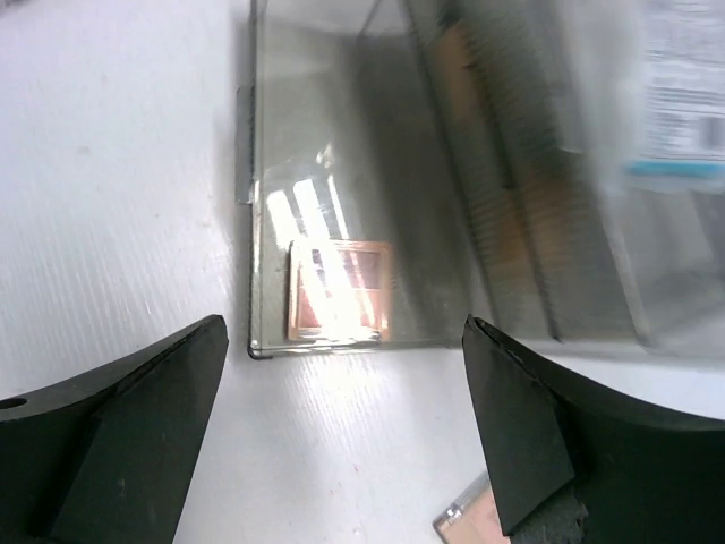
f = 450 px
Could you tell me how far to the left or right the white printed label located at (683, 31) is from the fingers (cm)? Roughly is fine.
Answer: right by 14 centimeters
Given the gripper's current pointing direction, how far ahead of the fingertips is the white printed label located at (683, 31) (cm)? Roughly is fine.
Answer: about 11 centimeters
